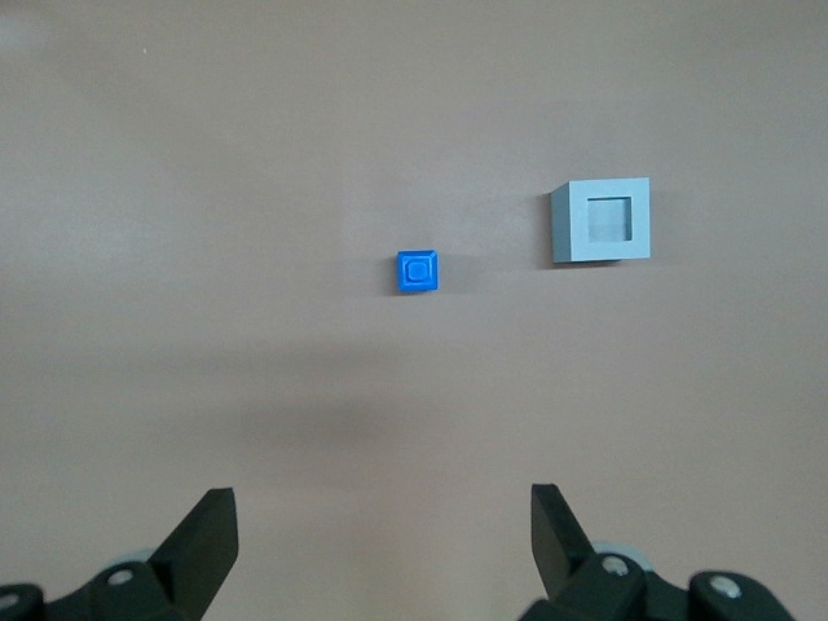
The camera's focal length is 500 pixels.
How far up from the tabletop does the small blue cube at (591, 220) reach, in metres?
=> As it sits, the small blue cube at (591, 220) is 0.078 m tall.
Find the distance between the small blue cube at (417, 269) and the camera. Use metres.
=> The range from the camera to the small blue cube at (417, 269) is 0.573 m.
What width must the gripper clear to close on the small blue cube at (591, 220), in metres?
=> In reality, the small blue cube at (591, 220) is 0.112 m wide.
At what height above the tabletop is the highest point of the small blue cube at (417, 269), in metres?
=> Measured up from the tabletop, the highest point of the small blue cube at (417, 269) is at 0.070 m.
